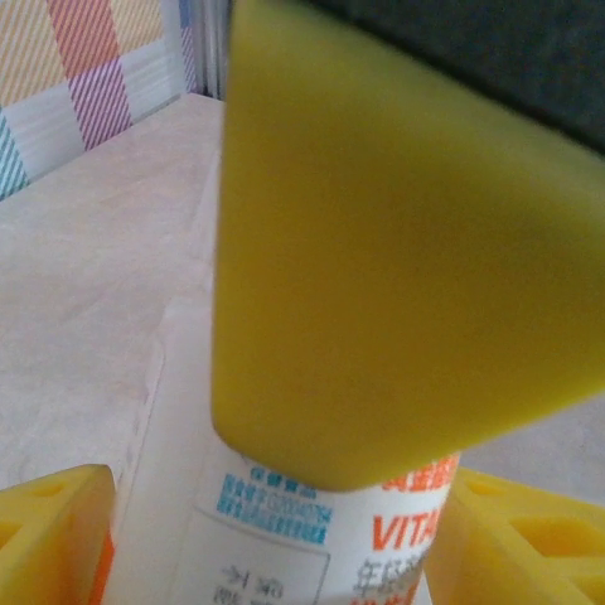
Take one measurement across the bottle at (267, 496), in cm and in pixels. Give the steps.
True size: about 3.7 cm
Edges: (137, 457), (430, 546)
Size in the image = sqrt((430 - 137)^2 + (546 - 457)^2) = 306 px
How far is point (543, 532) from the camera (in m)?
0.07
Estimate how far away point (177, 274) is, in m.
0.44
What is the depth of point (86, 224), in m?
0.49
